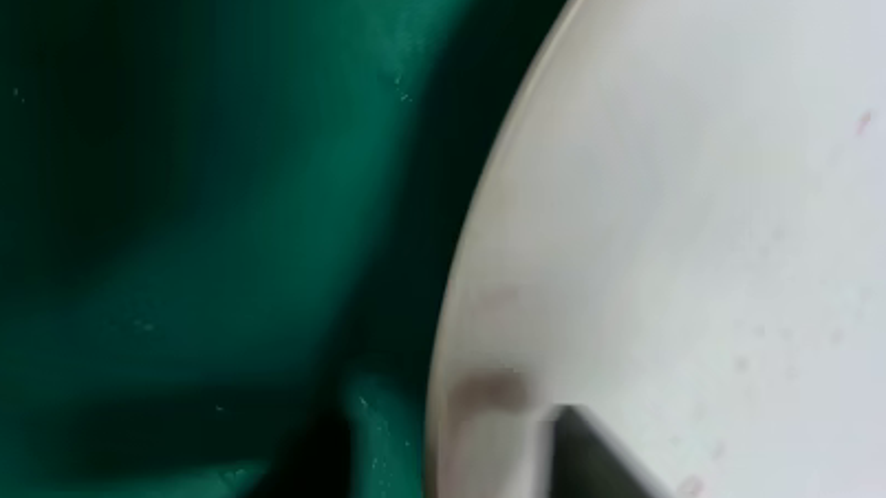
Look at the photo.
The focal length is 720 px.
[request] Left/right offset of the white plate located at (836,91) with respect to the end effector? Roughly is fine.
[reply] Best guess: 2 inches right.
